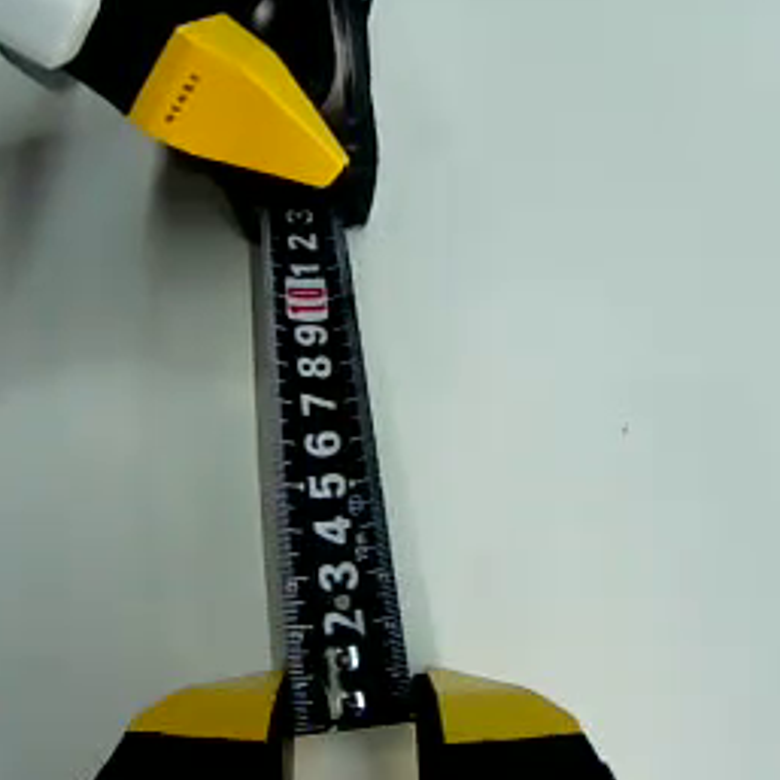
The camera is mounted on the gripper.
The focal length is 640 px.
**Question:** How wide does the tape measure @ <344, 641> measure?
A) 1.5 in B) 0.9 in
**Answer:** B

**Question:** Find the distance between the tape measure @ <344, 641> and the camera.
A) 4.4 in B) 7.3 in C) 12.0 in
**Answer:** A

